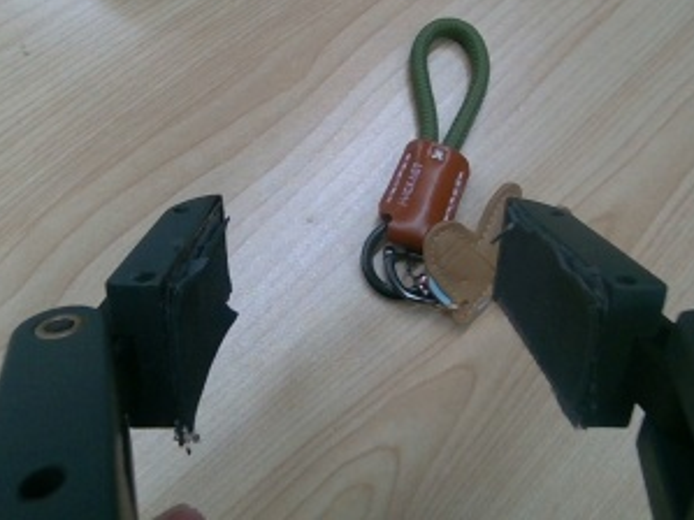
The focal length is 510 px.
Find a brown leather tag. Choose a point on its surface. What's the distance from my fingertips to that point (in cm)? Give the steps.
Where the fingertips would meet: at (377, 250), depth ≈ 11.2 cm
Brown leather tag: at (418, 203), depth ≈ 17.4 cm
Forward = object depth − fingertip depth = 17.4 − 11.2 = 6.2 cm
Right of the fingertips ≈ 2.0 cm
Down from the fingertips ≈ -1.5 cm
Straight-line distance = √(forward² + right² + down²) = √(6.2² + 2.0² + (-1.5)²) = 6.7 cm
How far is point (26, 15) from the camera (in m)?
0.213
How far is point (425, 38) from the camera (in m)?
0.207
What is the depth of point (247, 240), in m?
0.182
